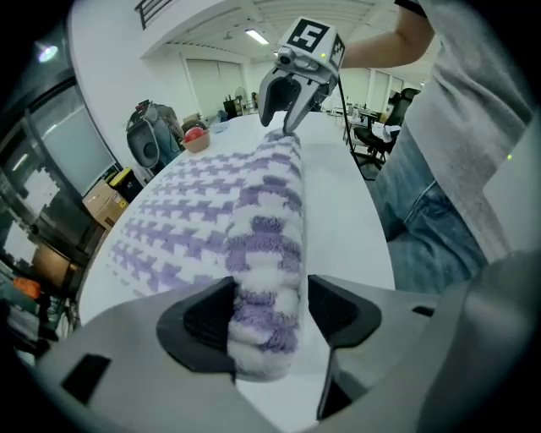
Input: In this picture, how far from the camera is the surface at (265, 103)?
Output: 7.2 inches
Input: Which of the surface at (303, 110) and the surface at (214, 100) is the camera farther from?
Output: The surface at (214, 100)
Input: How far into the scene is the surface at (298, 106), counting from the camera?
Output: 6.9 inches
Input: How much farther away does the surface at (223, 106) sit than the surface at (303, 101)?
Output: 169.7 inches
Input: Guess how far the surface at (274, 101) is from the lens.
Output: 7.6 inches
